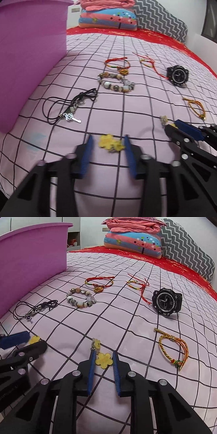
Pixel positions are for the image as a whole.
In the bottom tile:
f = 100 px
Find the distance between the point at 52,302 and the camera. ~18.2 cm
Am I right that the point at 160,388 is closer to the camera than the black wristwatch seen at 166,302, or not? (yes/no) yes
Does the point at 37,375 lie beyond 4 cm of the camera? (yes/no) yes
I want the one farther from the camera, the point at 114,343 or the point at 128,261. the point at 128,261
Range to the point at 118,309? ~18.2 cm
Is the point at 122,349 less than 10 cm out from the lens? (yes/no) no
Determine the distance from the point at 37,375 to the point at 122,349. ~11.4 cm
How much is the distance from the point at 52,302 to the black wristwatch seen at 166,302? ~22.8 cm
